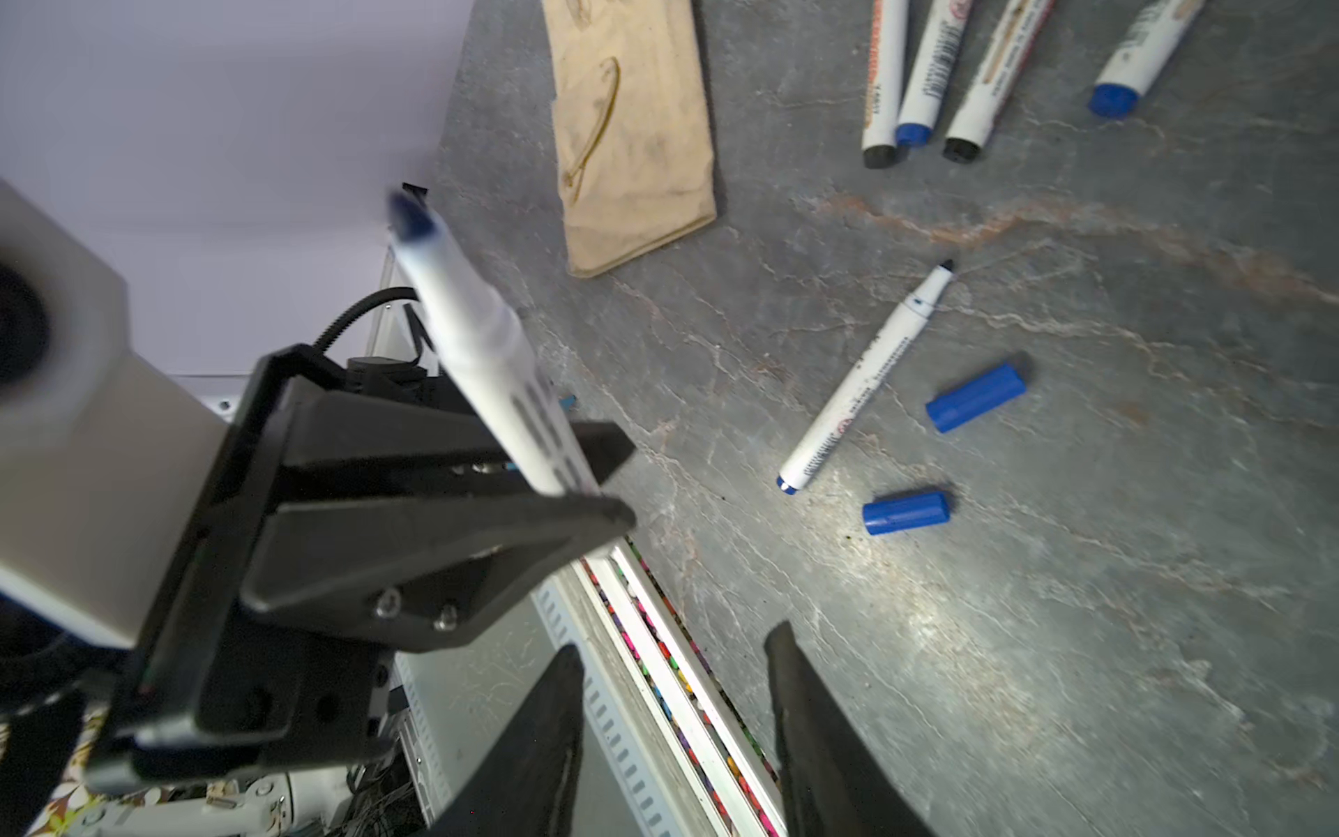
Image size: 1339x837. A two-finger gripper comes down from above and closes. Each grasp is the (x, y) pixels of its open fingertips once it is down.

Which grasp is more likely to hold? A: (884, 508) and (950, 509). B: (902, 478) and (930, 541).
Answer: B

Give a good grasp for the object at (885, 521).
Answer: [[895, 470], [921, 552]]

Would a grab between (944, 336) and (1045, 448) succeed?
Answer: Yes

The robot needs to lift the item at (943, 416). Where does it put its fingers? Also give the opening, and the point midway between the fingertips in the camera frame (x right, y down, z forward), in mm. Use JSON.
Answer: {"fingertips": [[952, 359], [1004, 437]], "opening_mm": 35, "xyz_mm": [123, -2, 193]}

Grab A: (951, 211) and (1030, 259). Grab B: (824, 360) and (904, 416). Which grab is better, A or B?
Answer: B

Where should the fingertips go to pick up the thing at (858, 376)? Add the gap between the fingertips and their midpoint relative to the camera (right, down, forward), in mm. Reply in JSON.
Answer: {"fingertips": [[831, 366], [891, 414]], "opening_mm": 35, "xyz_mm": [87, -6, 224]}

